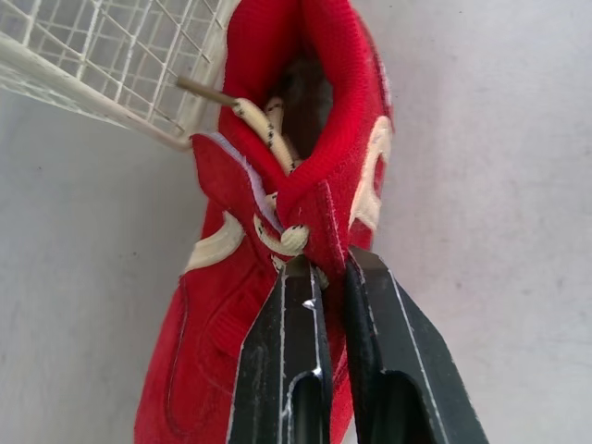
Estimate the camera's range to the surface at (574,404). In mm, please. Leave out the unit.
116

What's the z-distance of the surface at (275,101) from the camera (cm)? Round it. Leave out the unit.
13

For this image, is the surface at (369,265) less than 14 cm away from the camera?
yes

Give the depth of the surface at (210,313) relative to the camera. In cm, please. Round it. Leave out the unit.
12

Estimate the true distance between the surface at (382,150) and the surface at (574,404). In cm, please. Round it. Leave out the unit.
10

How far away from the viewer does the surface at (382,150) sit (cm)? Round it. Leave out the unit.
11

